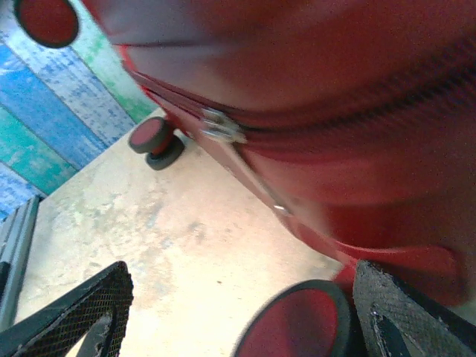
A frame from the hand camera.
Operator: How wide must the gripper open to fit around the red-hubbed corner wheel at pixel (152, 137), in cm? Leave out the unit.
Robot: 5
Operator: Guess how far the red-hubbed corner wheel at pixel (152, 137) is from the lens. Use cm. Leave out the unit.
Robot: 36
